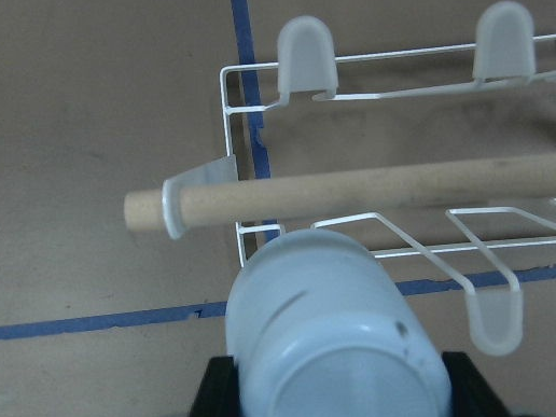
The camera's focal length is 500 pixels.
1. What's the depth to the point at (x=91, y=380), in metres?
roughly 0.364 metres
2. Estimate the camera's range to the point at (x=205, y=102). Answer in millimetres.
roughly 330 millimetres
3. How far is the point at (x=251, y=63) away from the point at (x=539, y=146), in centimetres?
roughly 19.9 centimetres
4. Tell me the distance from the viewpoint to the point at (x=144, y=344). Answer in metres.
roughly 0.358 metres
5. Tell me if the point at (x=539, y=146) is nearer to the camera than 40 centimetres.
yes
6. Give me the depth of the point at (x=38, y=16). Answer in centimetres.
roughly 32.8 centimetres
